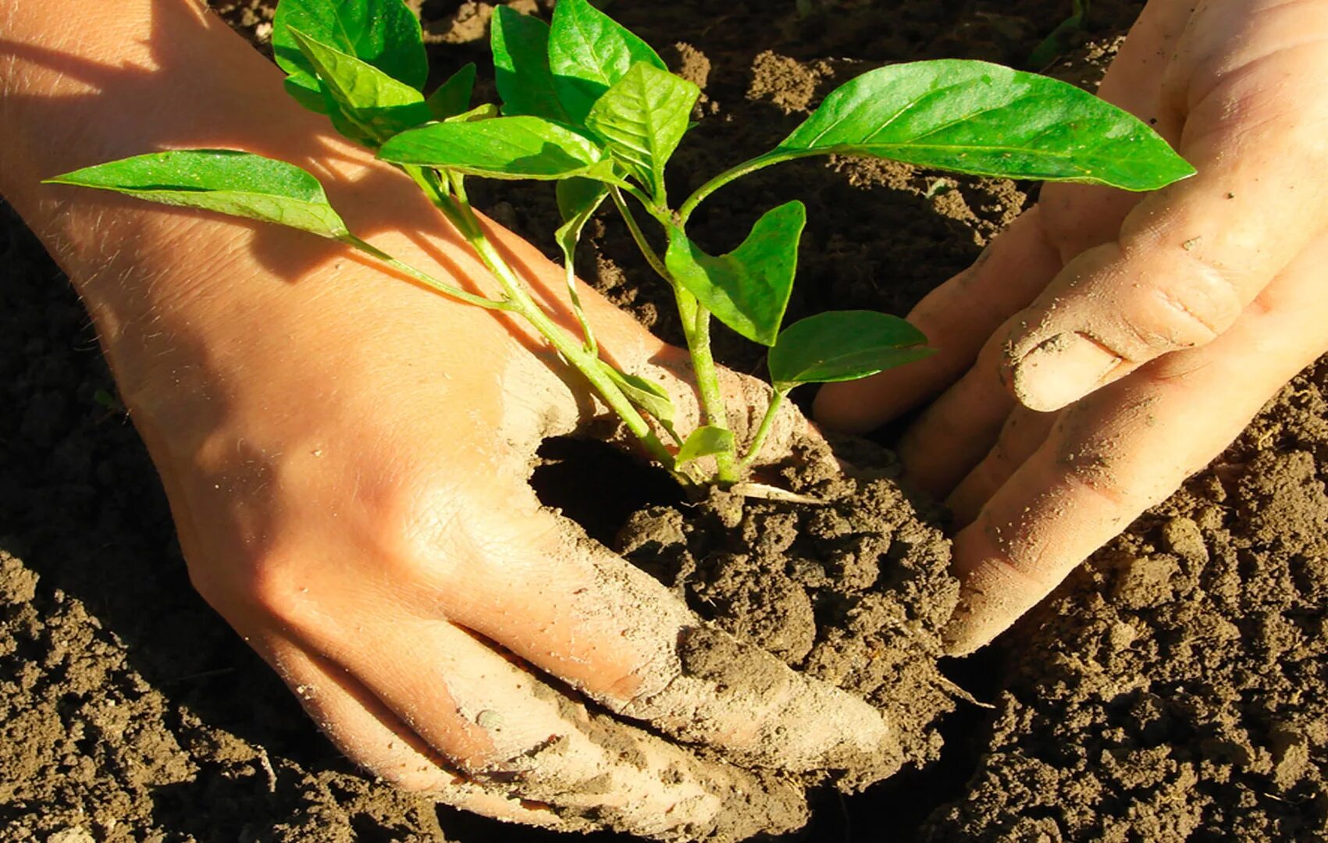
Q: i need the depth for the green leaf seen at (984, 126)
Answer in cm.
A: ~32 centimetres
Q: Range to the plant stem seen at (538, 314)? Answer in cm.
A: ~35 centimetres
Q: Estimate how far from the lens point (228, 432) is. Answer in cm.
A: ~35 centimetres
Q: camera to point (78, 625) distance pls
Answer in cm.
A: ~41 centimetres
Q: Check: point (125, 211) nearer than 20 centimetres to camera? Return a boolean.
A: False
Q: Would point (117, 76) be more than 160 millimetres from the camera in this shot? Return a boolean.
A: True
